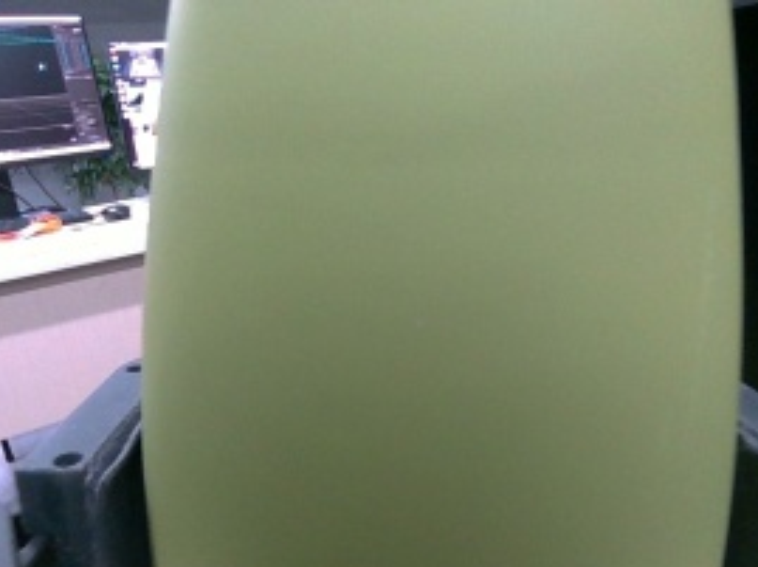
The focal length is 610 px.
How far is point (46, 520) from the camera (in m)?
0.069
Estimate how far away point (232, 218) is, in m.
0.056
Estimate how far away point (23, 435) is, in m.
1.976
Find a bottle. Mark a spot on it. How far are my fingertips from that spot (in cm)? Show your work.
Where the fingertips would meet: at (415, 373), depth ≈ 11.2 cm
Bottle: at (440, 322), depth ≈ 5.5 cm
Forward = object depth − fingertip depth = 5.5 − 11.2 = -5.7 cm
Right of the fingertips ≈ -0.3 cm
Down from the fingertips ≈ -0.8 cm
Straight-line distance = √(forward² + right² + down²) = √((-5.7)² + (-0.3)² + (-0.8)²) = 5.8 cm
